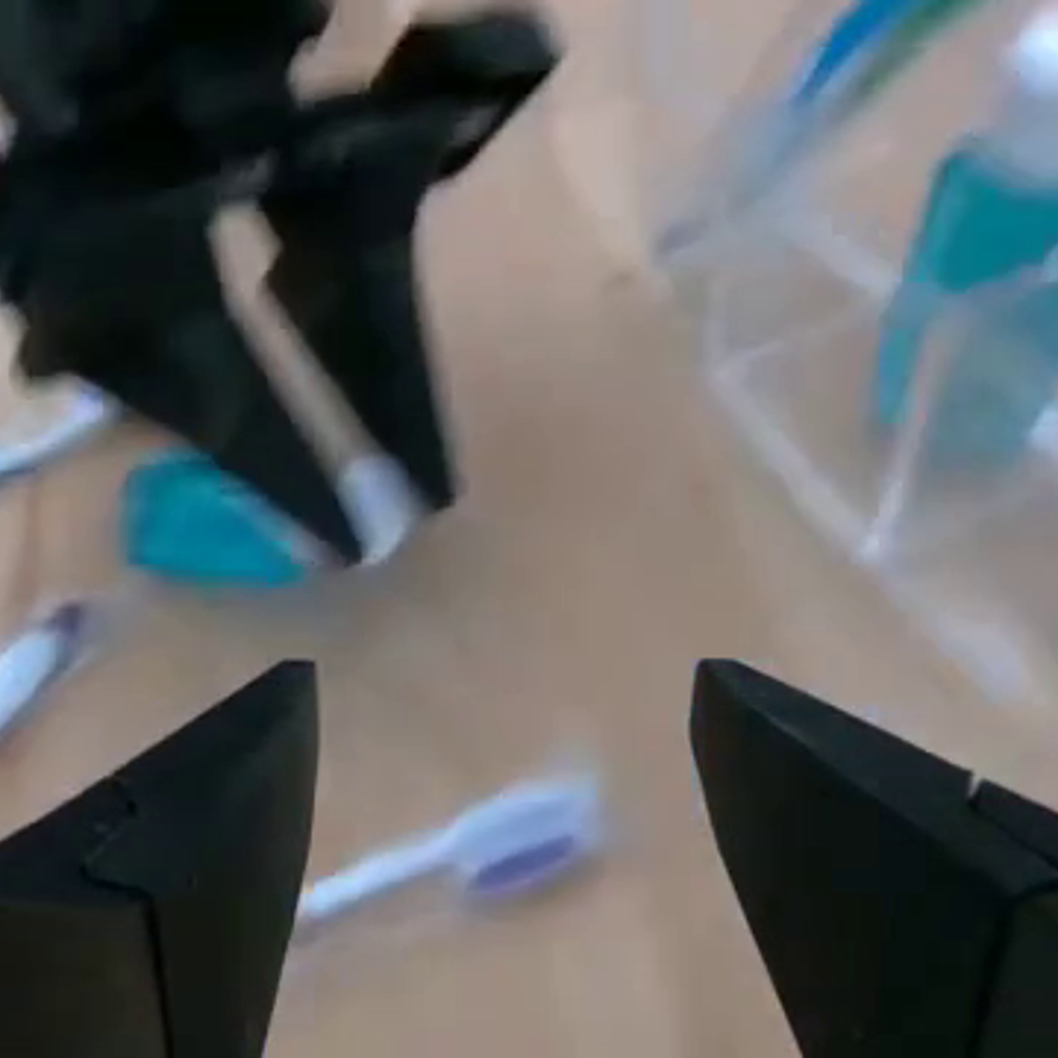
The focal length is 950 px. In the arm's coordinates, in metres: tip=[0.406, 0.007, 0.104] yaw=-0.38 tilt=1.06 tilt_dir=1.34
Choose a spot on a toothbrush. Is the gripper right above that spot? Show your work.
Toothbrush: pixel (521, 839)
Spot straight below the gripper: (600, 940)
Error right in the image ≈ -0.013 m
Error up in the image ≈ 0.019 m
Image right, in the arm's axes = (cos(yaw), sin(yaw)) = (cos(-0.38), sin(-0.38)) = (0.929, -0.371)
Image up, in the arm's axes = (-sin(yaw), cos(yaw)) = (0.371, 0.929)
Move = error right × image right + error up × image up = -0.013 × (0.929, -0.371) + 0.019 × (0.371, 0.929) = (-0.005, 0.022) m
New position = tip + move = (0.406, 0.007) + (-0.005, 0.022) = (0.401, 0.029) m
Length of the move = √((-0.005)² + 0.022²) = 0.023 m
Lined up (within 0.02 m)? 0.023 ≥ 0.02, so no
